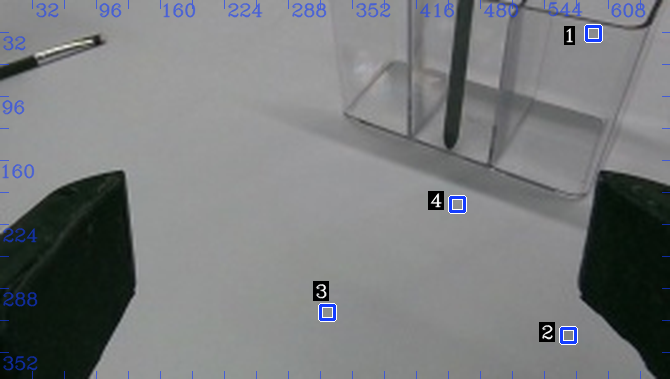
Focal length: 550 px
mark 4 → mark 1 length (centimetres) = 9
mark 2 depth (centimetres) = 20
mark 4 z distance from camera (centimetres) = 25
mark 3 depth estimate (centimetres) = 22
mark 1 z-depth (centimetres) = 18
